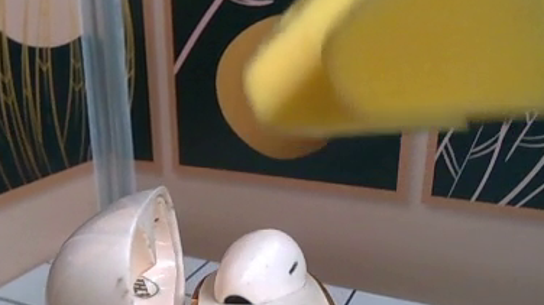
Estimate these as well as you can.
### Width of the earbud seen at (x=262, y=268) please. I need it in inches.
0.6 in.

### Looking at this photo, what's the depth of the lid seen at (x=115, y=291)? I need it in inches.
2.5 in.

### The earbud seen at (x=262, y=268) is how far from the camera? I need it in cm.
9.1 cm.

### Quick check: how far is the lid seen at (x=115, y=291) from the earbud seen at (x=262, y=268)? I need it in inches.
1.3 in.

